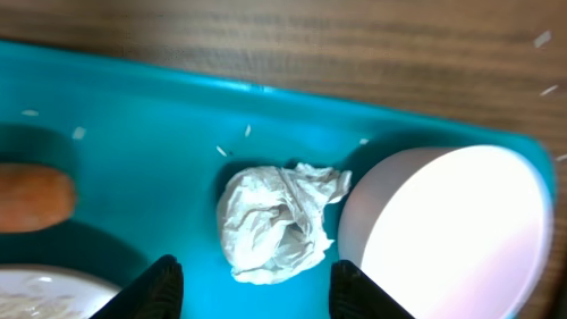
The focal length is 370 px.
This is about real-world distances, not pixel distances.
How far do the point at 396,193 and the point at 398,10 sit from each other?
0.344 ft

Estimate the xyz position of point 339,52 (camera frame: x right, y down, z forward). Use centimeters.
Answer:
(3.0, -5.8, 20.2)

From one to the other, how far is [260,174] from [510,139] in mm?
167

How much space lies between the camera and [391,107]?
222 millimetres

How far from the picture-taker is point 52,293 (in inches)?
6.81

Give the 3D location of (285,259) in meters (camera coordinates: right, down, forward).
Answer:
(0.001, 0.050, 0.188)

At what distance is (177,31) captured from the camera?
0.17m

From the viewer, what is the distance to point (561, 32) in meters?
0.25

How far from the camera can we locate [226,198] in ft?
0.58

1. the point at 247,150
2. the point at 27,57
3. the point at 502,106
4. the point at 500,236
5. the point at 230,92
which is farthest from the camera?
the point at 502,106

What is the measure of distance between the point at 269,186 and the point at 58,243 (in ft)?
0.35

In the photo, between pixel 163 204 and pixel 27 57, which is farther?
pixel 163 204

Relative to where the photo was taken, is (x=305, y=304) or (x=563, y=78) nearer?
(x=305, y=304)

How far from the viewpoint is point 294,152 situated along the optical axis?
0.20 m

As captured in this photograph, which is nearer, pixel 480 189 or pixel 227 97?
pixel 227 97

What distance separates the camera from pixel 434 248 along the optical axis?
0.750ft

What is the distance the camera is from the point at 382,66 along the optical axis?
0.699 ft

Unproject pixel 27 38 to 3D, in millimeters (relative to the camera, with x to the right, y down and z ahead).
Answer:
(-111, -53, 150)

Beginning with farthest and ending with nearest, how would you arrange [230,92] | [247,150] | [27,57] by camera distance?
1. [247,150]
2. [230,92]
3. [27,57]

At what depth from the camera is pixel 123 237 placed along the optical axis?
184 millimetres

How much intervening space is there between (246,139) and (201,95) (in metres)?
0.03

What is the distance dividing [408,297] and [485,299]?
1.82 inches

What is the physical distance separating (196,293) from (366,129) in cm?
13.3
